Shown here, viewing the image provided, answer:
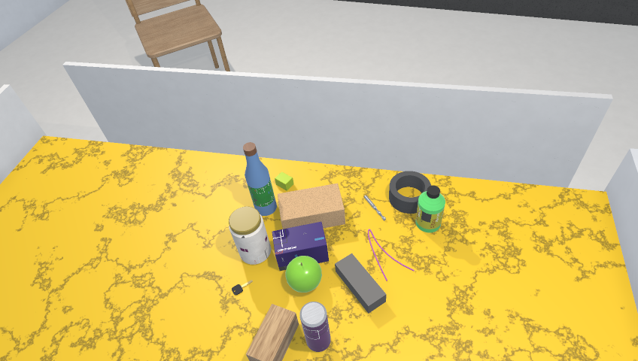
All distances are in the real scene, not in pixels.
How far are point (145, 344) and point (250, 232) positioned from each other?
0.338m

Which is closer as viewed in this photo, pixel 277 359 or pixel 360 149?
pixel 277 359

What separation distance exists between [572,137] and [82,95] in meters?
1.699

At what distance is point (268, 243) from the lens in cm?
110.4

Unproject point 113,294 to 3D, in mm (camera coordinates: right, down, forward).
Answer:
(-496, 276, 1088)

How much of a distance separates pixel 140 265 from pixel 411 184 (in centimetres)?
73.7

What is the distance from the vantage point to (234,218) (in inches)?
40.64

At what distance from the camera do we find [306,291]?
1.016 meters

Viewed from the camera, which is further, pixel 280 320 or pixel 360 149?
pixel 360 149

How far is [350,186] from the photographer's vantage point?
125.4cm

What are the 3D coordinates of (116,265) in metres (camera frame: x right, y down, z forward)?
(-0.513, 0.217, 1.142)

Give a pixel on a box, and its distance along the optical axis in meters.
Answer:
(312, 207), 1.134 meters

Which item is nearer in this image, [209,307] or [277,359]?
[277,359]

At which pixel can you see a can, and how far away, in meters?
(315, 326), 0.857 meters

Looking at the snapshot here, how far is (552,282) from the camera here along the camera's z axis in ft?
3.334

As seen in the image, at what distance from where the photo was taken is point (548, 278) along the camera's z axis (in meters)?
1.023

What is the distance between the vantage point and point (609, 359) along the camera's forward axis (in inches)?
35.34

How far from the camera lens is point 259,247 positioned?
106.5 centimetres

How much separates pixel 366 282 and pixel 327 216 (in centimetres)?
20.1
